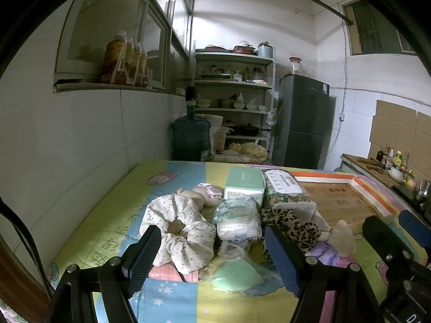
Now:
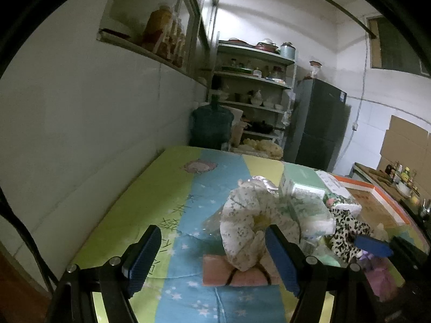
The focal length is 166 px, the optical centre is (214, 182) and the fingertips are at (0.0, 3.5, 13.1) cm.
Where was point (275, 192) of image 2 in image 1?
[217, 197]
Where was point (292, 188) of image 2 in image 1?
[225, 192]
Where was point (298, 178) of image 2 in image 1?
[234, 181]
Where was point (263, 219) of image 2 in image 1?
[178, 223]
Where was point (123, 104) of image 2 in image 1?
[86, 135]
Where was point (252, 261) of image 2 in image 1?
[162, 258]
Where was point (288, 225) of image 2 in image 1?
[197, 228]
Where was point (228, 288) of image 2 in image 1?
[151, 280]
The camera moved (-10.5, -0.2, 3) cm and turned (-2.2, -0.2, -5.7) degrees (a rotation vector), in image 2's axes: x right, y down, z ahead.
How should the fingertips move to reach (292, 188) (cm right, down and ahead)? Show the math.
Match in image 1: (225, 192)
Lens distortion: too large to triangulate
Estimated depth: about 24.3 cm
Right of the camera: about 12.5 cm
Down from the camera: about 1.0 cm
From the fingertips = (right, down, depth) - fingertips = (12.5, 1.0, 24.3) - (0.0, 3.5, 13.1) = (12.5, -2.5, 11.2) cm
If I closed now, would that point be between the fingertips? no
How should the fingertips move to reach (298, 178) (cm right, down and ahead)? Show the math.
Match in image 1: (234, 181)
Lens distortion: too large to triangulate
Estimated depth: about 25.0 cm
Right of the camera: about 14.1 cm
Down from the camera: about -0.7 cm
From the fingertips = (right, down, depth) - fingertips = (14.1, -0.7, 25.0) - (0.0, 3.5, 13.1) = (14.1, -4.2, 11.9) cm
If I closed now, would that point be between the fingertips? no
